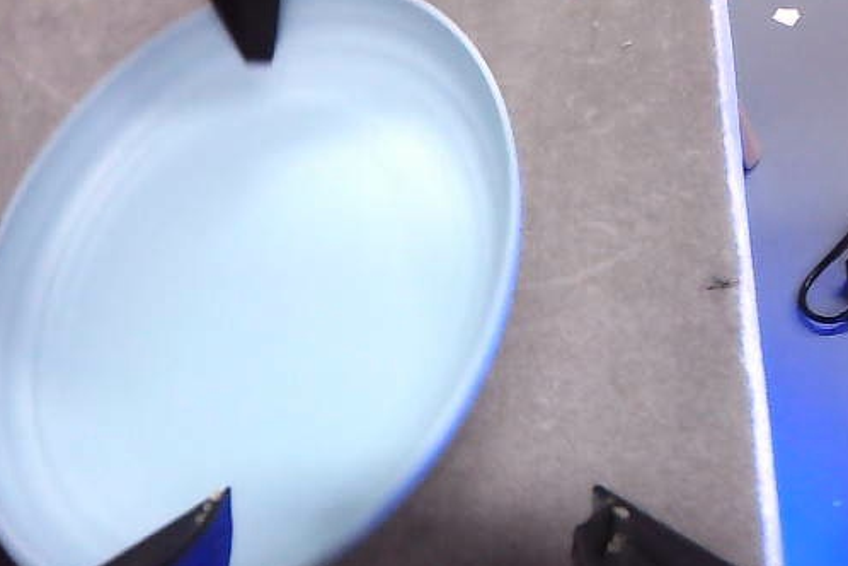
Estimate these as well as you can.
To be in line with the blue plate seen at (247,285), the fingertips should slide 5 centimeters left.
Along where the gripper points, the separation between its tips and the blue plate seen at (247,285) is 13 centimeters.
